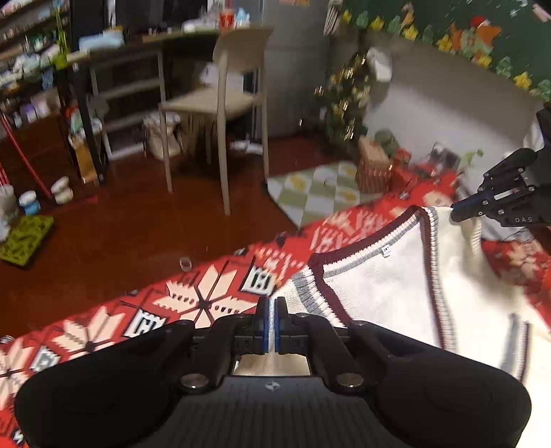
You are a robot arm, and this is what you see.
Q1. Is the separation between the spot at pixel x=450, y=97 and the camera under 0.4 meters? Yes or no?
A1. no

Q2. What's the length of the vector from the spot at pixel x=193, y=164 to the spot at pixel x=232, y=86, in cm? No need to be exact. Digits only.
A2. 50

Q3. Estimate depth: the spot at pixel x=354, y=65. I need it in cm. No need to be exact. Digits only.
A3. 130

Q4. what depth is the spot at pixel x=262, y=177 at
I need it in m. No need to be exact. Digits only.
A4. 1.38

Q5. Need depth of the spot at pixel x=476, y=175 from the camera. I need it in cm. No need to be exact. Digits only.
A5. 42

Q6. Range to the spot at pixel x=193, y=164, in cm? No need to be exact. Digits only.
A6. 146

